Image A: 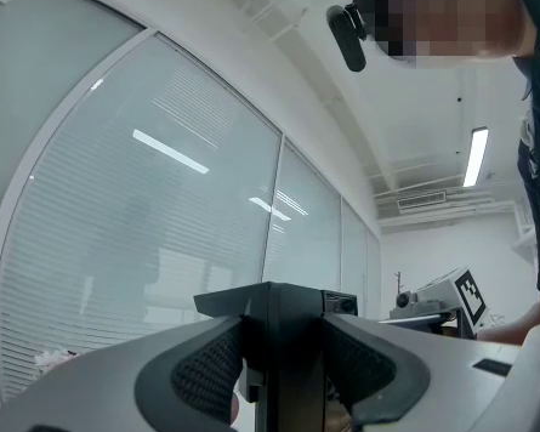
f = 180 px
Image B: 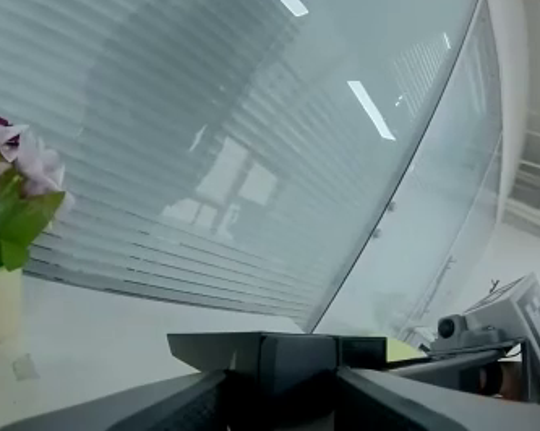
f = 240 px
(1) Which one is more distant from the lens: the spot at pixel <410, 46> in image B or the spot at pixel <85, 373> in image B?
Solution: Probably the spot at pixel <410, 46> in image B.
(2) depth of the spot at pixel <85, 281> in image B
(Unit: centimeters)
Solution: That's 33 cm.
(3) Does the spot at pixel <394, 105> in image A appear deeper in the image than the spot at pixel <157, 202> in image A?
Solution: yes
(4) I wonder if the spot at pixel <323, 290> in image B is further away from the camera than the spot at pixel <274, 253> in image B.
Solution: yes
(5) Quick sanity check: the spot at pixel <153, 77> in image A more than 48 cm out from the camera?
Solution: yes
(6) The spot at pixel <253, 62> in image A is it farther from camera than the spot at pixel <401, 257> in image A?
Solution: no
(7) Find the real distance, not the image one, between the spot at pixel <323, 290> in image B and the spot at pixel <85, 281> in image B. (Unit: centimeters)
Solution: Estimated: 60 cm.
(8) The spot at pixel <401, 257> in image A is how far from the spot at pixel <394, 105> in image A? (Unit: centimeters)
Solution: Roughly 260 cm in a straight line.
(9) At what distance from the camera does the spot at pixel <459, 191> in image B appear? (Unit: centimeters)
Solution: 110 cm.
